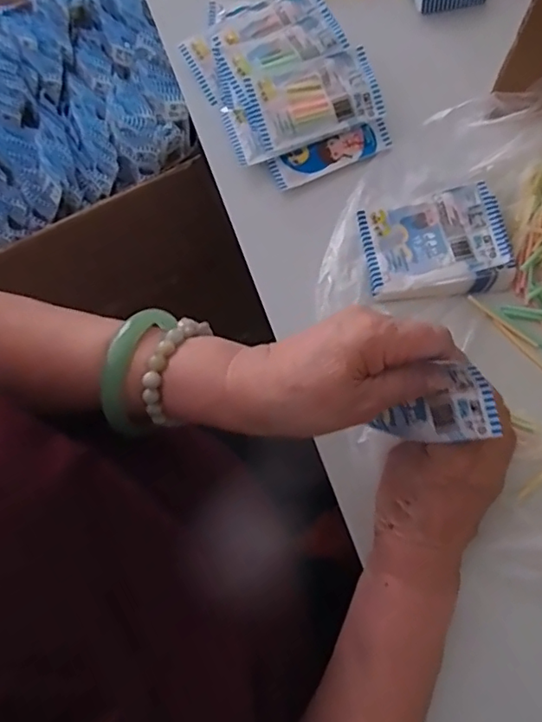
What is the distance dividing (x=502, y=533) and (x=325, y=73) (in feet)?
1.24

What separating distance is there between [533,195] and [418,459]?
0.23m

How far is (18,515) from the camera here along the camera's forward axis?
0.25m

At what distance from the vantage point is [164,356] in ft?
1.03

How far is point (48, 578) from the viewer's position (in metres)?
0.24

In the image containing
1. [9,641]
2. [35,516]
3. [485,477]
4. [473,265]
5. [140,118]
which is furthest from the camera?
[140,118]

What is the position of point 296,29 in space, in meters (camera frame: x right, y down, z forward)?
(0.022, -0.281, 0.434)

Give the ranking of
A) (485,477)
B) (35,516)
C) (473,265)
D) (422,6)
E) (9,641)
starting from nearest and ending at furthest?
(9,641) < (35,516) < (485,477) < (473,265) < (422,6)

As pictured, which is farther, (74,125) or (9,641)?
(74,125)

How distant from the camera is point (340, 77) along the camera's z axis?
426 mm

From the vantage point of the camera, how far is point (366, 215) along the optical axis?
41.1cm

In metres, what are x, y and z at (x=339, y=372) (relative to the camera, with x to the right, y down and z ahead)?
(0.037, 0.005, 0.283)

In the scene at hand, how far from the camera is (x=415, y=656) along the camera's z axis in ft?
1.08

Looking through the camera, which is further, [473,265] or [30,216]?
[30,216]

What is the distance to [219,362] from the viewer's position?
311 mm

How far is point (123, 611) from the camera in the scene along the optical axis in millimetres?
253

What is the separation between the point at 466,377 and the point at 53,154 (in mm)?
499

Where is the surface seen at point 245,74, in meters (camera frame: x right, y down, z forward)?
(-0.020, -0.242, 0.441)

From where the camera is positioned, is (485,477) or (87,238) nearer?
(485,477)

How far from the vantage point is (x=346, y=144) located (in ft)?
1.44

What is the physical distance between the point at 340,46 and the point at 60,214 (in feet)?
1.09

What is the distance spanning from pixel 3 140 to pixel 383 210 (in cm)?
42.7

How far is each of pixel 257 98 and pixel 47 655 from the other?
389mm
